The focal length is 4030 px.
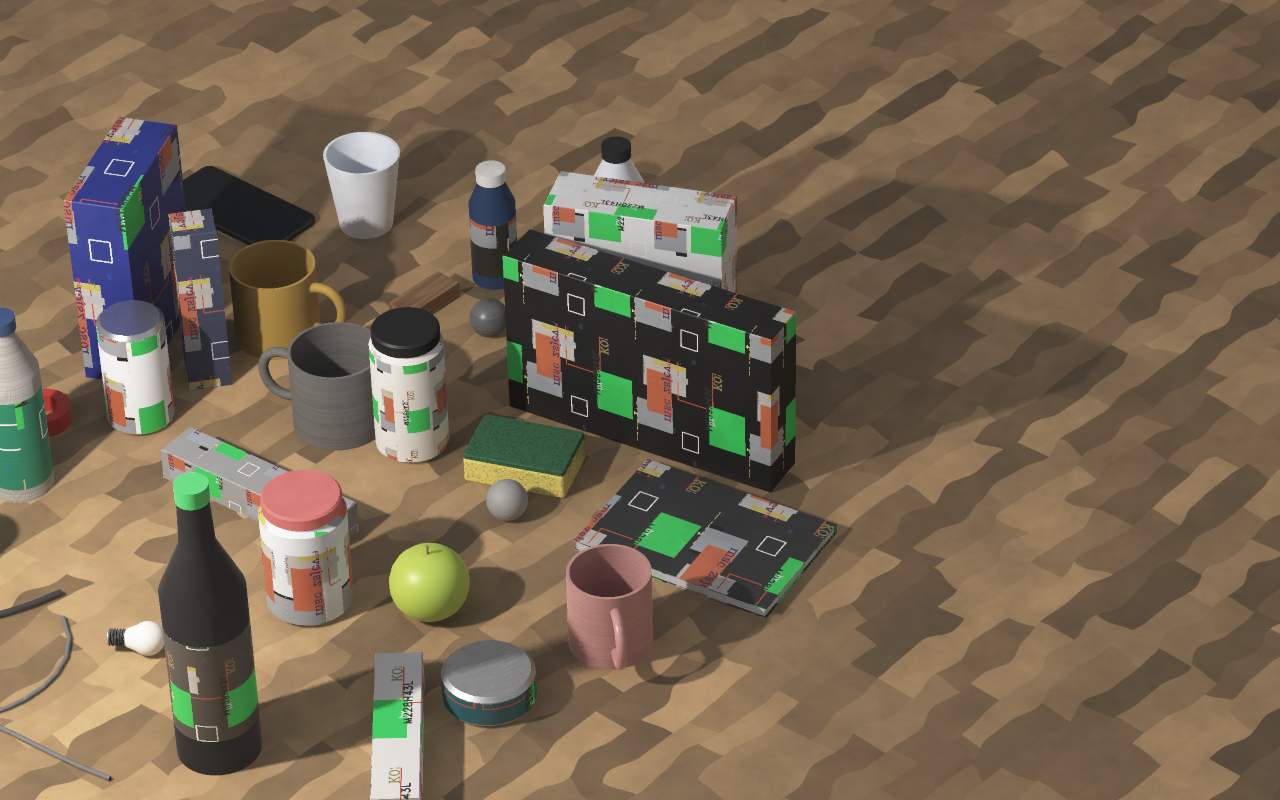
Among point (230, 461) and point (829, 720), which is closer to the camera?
point (829, 720)

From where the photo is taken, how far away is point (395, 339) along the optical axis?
3822 millimetres

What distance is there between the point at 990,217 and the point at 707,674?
0.77 metres

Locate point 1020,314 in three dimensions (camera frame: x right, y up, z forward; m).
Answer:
(0.385, 0.086, 4.076)

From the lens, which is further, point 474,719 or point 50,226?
point 50,226

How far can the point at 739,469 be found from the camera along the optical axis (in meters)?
3.86

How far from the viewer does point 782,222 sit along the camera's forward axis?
4.21 m

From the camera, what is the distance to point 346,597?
3.71 metres

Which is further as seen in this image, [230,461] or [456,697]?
[230,461]

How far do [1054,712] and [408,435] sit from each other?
696 millimetres

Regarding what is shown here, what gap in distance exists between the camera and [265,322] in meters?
4.01

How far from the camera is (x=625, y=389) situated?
12.715 ft

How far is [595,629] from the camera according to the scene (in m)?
3.63

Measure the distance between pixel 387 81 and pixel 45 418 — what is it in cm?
75.6

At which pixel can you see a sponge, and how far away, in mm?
(524, 455), 3856 mm

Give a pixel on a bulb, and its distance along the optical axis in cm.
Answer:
[138,638], 366.7 cm

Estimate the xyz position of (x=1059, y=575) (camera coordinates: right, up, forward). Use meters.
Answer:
(0.391, -0.163, 3.754)

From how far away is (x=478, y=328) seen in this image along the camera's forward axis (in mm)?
4041

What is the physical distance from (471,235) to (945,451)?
0.55 meters
